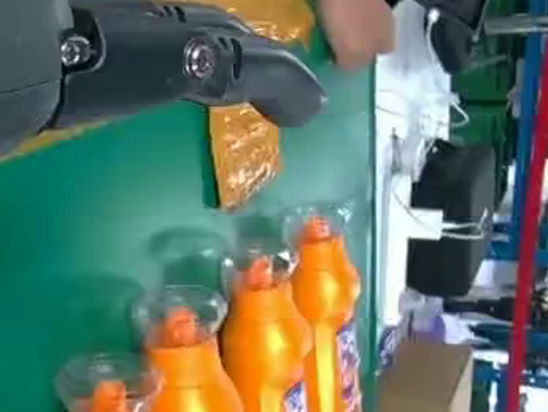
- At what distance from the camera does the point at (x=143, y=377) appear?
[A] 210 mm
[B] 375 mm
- [B] 375 mm
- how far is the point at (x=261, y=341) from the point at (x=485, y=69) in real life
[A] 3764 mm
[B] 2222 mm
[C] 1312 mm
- [B] 2222 mm
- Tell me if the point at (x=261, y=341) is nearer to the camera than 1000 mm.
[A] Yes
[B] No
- [A] Yes
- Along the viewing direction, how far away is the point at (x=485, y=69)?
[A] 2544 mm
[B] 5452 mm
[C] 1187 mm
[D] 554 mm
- [A] 2544 mm
